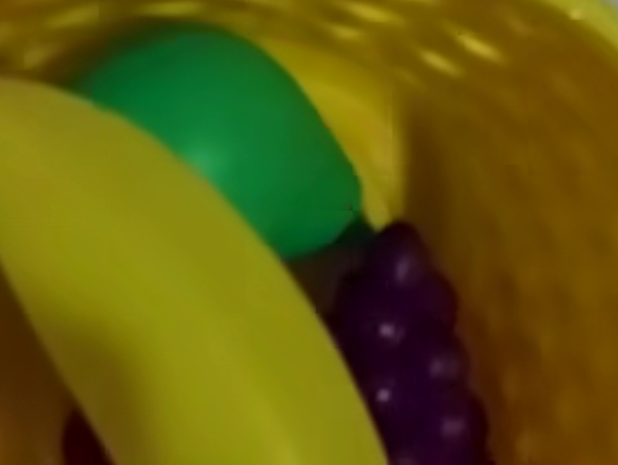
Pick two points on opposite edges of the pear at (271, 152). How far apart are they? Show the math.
Real span ≈ 7.5 cm
Endpoints: (130, 40), (357, 220)
Apparent span = √((357 - 130)² + (220 - 40)²) = 290 px
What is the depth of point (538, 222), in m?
0.200
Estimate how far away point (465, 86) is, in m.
0.200
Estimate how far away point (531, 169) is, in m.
0.198
